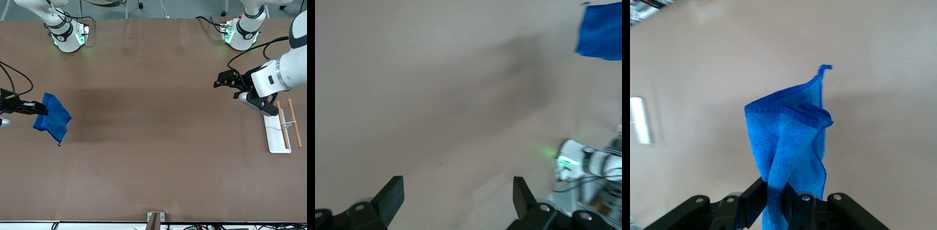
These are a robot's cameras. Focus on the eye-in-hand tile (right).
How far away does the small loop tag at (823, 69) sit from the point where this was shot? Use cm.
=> Around 40.8 cm
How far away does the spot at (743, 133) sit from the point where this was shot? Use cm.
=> Around 58.6 cm
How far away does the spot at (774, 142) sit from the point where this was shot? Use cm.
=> Around 13.0 cm
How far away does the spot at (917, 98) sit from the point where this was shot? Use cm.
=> Around 34.1 cm
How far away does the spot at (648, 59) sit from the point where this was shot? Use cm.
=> Around 79.2 cm
